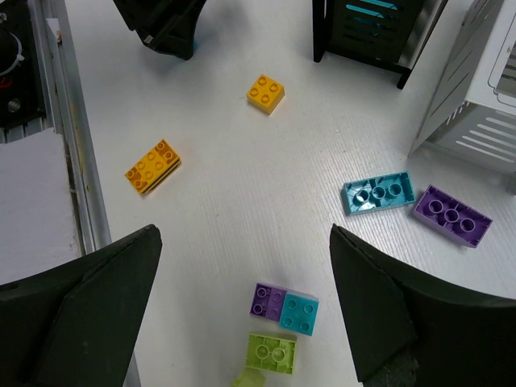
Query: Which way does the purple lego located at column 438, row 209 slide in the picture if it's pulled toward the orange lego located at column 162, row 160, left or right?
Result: Left
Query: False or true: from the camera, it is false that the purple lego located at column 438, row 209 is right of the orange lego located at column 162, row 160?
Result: False
